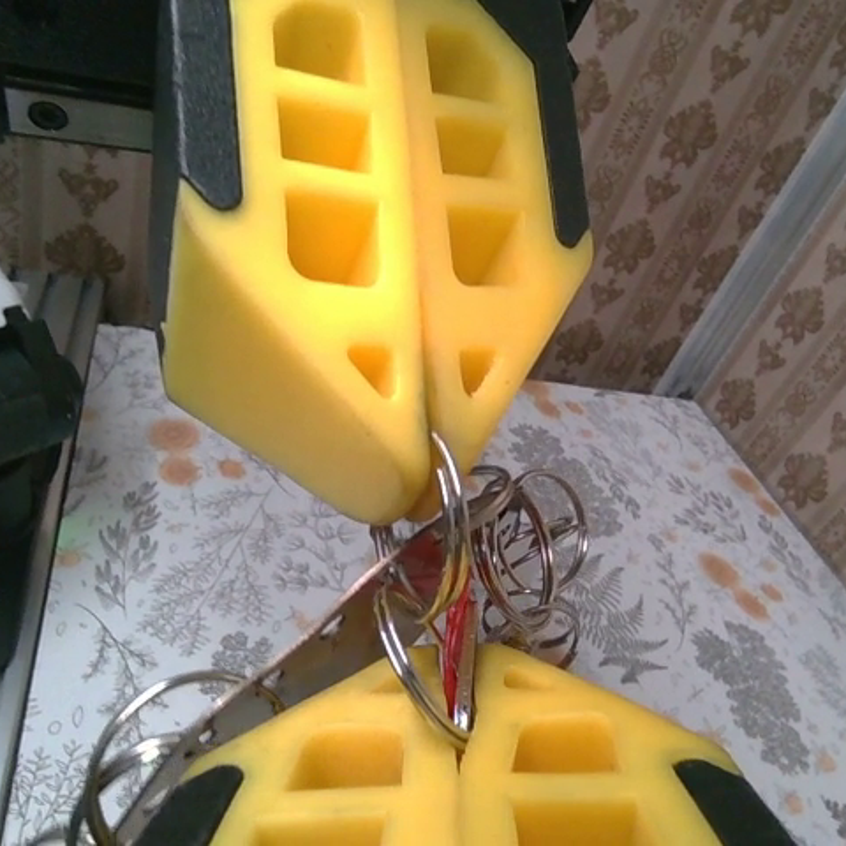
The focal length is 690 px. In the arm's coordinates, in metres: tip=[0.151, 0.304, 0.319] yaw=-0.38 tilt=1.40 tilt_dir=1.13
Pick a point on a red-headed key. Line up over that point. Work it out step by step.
Red-headed key: pixel (457, 619)
Spot straight below the gripper: below the image
Offset right in the image ≈ -0.006 m
Offset up in the image ≈ -0.004 m
Image right, in the arm's axes = (cos(yaw), sin(yaw)) = (cos(-0.38), sin(-0.38)) = (0.929, -0.371)
Image up, in the arm's axes = (-sin(yaw), cos(yaw)) = (0.371, 0.929)
Move = offset right × image right + offset up × image up = -0.006 × (0.929, -0.371) + (-0.004) × (0.371, 0.929) = (-0.007, -0.001) m
Goal = tip + move = (0.151, 0.304) + (-0.007, -0.001) = (0.144, 0.303) m
Length of the move = √((-0.007)² + (-0.001)²) = 0.007 m
Already lined up (within 0.02 m)? 0.007 < 0.02, so yes
